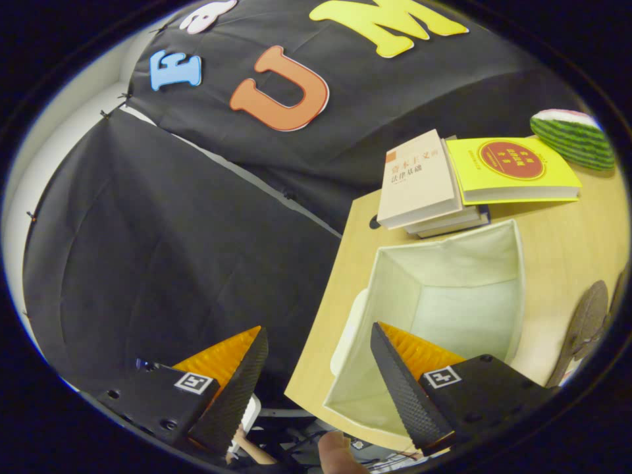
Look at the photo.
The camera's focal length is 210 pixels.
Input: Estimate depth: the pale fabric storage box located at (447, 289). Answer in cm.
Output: 30.6 centimeters.
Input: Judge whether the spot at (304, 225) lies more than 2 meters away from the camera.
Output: No.
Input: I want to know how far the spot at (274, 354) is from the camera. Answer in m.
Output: 0.846 meters.
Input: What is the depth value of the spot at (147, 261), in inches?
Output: 25.1 inches.
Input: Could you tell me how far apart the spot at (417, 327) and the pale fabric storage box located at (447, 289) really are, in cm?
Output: 9.1 centimeters.
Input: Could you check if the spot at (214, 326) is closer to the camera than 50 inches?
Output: Yes.
